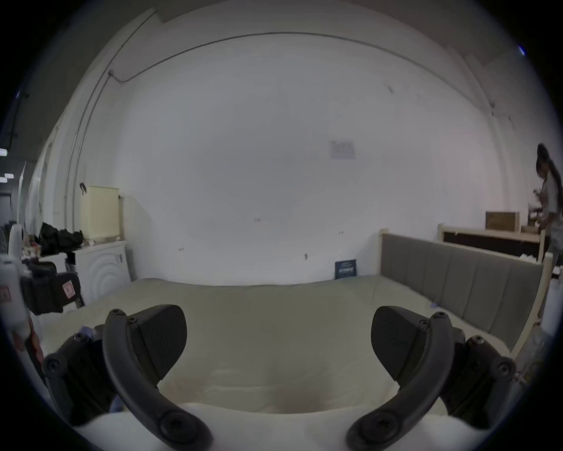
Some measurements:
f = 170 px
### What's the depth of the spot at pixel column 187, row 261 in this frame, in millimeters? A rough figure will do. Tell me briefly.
About 1178 mm.

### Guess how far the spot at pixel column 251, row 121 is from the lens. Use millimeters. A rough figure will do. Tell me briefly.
Estimated at 1148 mm.

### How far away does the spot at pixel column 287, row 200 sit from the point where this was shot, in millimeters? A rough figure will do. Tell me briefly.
Around 1182 mm.

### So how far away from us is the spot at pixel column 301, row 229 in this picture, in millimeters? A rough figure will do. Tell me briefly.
Roughly 1191 mm.

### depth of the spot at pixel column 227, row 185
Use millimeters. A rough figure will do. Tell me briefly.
It's 1165 mm away.

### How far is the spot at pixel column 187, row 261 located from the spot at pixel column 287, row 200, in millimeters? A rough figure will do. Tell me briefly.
My estimate is 920 mm.

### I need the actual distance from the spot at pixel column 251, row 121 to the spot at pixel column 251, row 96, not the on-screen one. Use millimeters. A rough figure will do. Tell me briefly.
It comes to 276 mm.

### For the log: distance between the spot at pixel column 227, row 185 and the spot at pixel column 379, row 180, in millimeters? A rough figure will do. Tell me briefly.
roughly 1218 mm

